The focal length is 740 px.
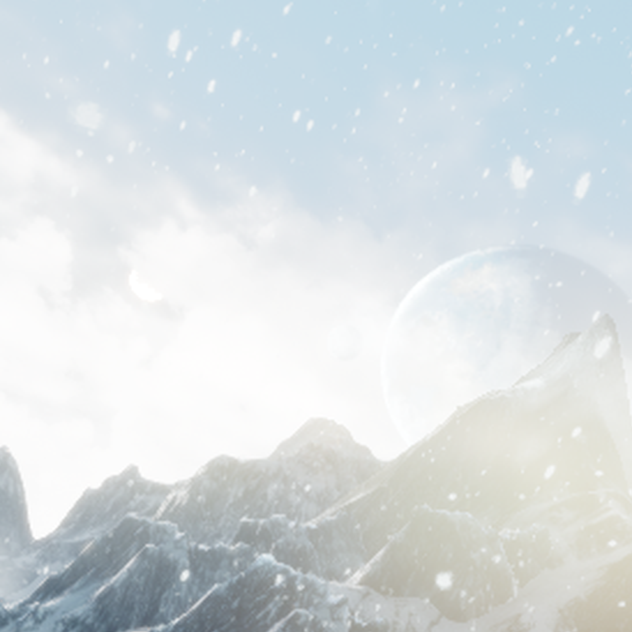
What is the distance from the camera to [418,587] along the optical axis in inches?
1112

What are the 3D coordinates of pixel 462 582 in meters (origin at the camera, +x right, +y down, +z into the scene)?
(5.88, 10.82, 27.55)

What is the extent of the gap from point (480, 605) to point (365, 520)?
61.9 ft

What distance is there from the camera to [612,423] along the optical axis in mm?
51500

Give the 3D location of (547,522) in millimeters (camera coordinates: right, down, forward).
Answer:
(11890, 10794, 35115)

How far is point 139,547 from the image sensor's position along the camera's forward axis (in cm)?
3628

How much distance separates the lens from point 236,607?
78.7 ft

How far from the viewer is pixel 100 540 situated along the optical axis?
3717 centimetres

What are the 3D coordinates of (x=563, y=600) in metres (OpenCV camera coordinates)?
(9.76, 11.37, 26.50)

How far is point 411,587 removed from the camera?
92.5 feet

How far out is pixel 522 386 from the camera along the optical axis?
182 ft

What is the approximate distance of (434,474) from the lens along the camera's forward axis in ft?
154

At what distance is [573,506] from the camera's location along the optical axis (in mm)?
36228
